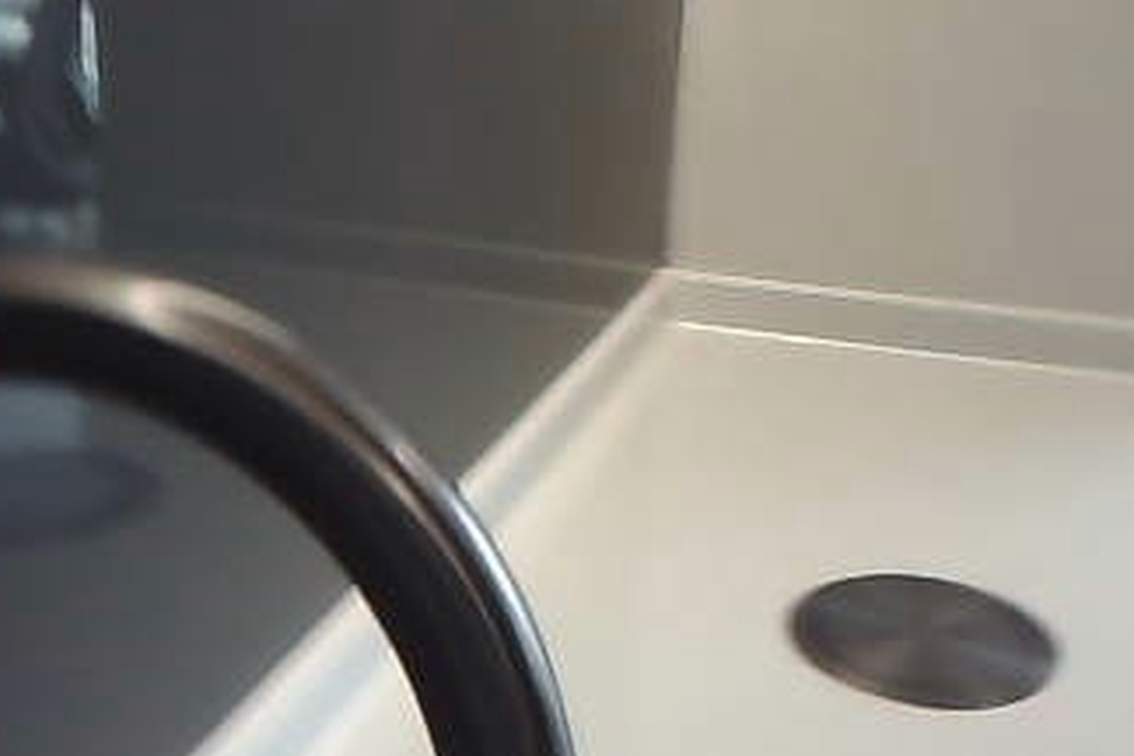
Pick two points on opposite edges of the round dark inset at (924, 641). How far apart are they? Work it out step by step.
Physical span ~ 16.2 cm
Edges: (792, 612), (1052, 669)
Apparent span = sqrt((1052 - 792)**2 + (669 - 612)**2) = 266 px
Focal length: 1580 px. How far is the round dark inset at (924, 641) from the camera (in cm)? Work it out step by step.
Distance = focal length * physical span / apparent span = 1580 * 16.2 / 266 = 96.2 cm
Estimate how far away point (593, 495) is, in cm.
116.6
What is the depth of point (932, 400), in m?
1.404
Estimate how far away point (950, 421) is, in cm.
135.6
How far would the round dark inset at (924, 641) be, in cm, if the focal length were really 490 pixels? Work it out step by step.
Distance = focal length * physical span / apparent span = 490 * 16.2 / 266 = 29.8 cm
